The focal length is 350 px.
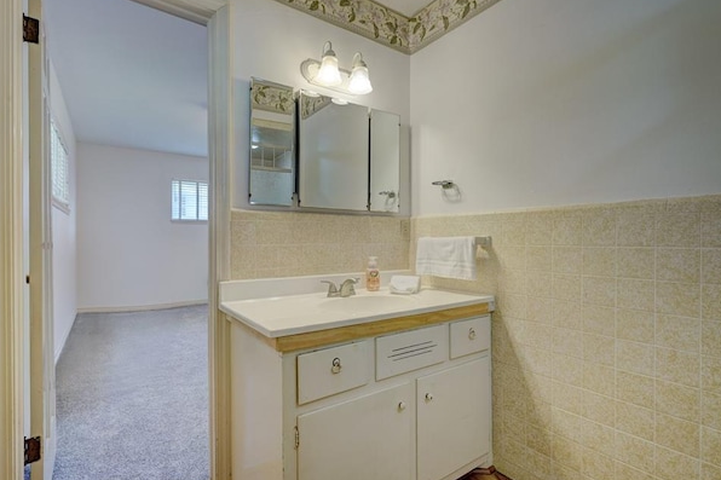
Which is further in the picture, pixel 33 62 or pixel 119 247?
pixel 119 247

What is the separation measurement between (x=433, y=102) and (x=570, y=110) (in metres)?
0.74

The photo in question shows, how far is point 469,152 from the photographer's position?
1774 millimetres

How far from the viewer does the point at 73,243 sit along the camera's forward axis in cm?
422

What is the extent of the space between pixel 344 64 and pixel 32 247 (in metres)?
1.57

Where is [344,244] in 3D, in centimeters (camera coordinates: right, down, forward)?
(-9, 3, 184)

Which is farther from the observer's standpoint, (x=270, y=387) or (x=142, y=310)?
(x=142, y=310)

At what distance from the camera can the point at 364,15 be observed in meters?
1.91

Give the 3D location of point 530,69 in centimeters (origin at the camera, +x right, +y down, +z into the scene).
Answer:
(73, -73, 155)

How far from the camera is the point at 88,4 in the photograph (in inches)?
75.9

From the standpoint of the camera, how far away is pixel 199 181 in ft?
18.5

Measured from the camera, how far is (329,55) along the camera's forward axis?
64.8 inches

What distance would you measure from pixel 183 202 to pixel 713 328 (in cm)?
593

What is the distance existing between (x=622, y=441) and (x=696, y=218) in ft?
2.66

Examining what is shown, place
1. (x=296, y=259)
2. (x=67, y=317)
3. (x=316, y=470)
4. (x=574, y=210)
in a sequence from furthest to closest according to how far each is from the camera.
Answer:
(x=67, y=317)
(x=296, y=259)
(x=574, y=210)
(x=316, y=470)

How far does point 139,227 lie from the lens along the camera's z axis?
5.11 m

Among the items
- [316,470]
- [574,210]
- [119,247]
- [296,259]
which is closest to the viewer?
[316,470]

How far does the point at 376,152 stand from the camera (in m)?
1.95

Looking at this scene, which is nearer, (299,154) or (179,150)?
(299,154)

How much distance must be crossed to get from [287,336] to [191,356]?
8.42 feet

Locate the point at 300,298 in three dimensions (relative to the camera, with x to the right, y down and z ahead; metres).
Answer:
(-0.28, 0.27, 1.61)

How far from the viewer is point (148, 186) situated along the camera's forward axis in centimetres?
518

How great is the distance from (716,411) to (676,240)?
0.53 m
